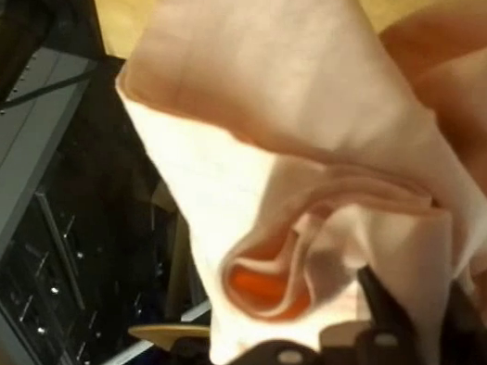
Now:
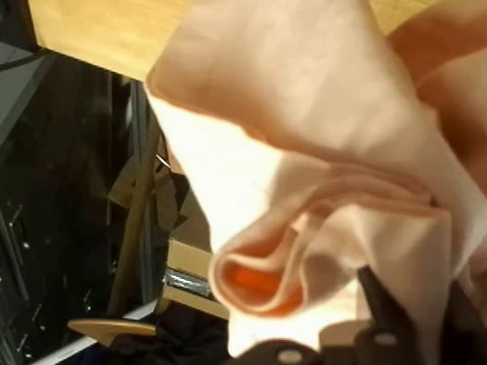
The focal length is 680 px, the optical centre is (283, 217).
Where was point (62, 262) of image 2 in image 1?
[113, 269]
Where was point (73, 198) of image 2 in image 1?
[120, 204]
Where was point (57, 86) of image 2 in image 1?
[98, 94]
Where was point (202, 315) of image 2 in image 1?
hidden
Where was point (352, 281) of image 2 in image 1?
moved
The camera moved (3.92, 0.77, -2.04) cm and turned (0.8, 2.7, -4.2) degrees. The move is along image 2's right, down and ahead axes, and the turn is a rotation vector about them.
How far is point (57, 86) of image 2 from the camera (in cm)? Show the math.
Match in image 1: (98, 94)
Lens distortion: small
Corrected for the turn = (98, 94) rotated by (-0.8, -2.7, 4.2) degrees = (73, 88)
Parallax in x = 73 - 57 = 16 px
Pixels from centre = 73 - 283 = -210 px
Depth = (focal length * move right - pixels from centre * move ahead) / parallax = (680 * 3.92 - (-210) * (-2.04)) / 16 = (2665.6 - 428.4) / 16 = 2237.2 / 16 = 139.8 cm
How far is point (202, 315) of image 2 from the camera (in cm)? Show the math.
Match in image 1: hidden, so can't triangulate
Depth by eye: about 125.3 cm
